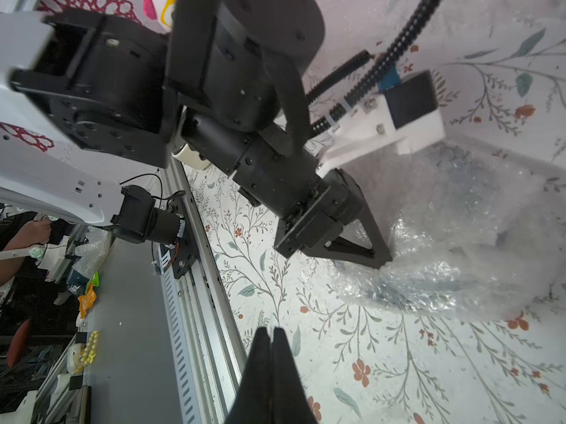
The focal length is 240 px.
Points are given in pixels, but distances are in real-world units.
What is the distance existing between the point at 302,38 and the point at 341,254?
0.154 m

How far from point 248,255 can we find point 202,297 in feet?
0.377

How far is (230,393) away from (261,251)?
0.573 feet

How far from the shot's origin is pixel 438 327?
20.5 centimetres

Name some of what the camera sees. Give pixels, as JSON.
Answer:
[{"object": "cluttered workspace", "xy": [44, 331]}]

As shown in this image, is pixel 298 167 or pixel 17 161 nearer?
pixel 298 167

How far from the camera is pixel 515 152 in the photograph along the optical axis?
0.210 metres

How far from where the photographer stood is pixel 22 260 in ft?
3.284

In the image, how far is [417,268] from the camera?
195 mm

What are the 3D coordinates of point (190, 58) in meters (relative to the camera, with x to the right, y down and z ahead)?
(-0.047, -0.073, 0.116)

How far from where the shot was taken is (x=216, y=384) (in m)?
0.324

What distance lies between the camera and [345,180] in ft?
0.577

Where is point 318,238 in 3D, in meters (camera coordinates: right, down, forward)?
(0.024, 0.017, 0.170)

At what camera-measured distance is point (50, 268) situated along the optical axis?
3.445ft

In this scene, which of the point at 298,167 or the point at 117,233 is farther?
the point at 117,233

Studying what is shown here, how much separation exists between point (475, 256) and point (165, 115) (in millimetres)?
221

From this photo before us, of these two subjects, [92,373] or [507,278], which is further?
[92,373]

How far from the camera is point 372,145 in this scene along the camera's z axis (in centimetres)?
17.3
